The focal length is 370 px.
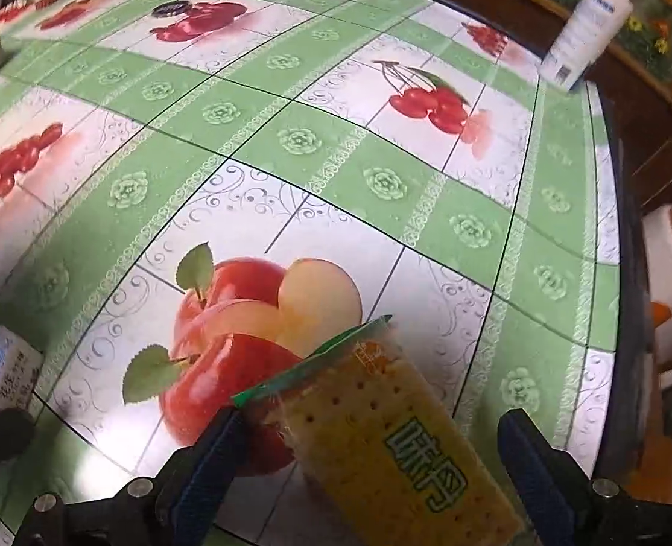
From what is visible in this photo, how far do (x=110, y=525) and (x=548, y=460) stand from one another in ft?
0.34

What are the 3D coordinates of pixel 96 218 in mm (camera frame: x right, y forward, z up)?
(-109, 142, 27)

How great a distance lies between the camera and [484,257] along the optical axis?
0.551 ft

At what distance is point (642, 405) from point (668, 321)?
989mm

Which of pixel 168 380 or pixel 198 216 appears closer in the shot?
pixel 168 380

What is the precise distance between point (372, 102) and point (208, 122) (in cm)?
9.7

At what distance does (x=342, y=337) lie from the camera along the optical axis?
0.12 m

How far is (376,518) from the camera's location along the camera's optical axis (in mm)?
91

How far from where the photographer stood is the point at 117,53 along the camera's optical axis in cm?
20.6

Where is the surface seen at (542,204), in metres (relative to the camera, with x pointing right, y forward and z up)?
(0.123, 0.197, 0.044)

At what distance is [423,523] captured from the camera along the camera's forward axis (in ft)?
0.30

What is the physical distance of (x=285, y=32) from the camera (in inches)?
9.44

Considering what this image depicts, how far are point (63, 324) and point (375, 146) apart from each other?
17.0 cm

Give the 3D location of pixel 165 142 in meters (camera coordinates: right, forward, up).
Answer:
(-0.088, 0.169, 0.069)

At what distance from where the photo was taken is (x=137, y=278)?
133 millimetres

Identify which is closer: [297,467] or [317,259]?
[297,467]

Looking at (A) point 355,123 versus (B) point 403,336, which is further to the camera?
(A) point 355,123

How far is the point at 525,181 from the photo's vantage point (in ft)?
0.67

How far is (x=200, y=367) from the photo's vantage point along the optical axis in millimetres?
122

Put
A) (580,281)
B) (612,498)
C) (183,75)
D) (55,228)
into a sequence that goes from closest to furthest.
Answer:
1. (612,498)
2. (55,228)
3. (580,281)
4. (183,75)

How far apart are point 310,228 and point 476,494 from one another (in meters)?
0.12

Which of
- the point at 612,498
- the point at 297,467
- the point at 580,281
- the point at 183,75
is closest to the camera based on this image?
the point at 612,498

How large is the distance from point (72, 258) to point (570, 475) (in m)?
0.19
